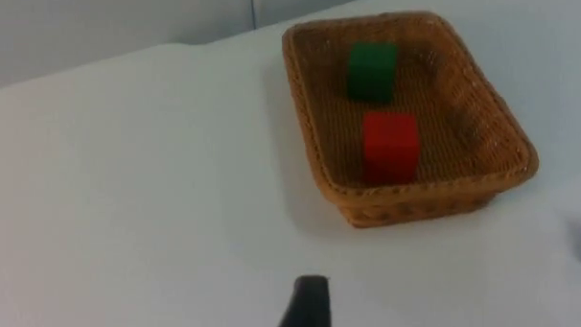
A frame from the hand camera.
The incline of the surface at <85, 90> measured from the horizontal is 0 deg.
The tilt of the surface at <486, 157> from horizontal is 70 deg.
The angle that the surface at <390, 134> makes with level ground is 1 deg.
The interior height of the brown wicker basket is 6 cm.
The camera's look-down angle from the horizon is 44 deg.
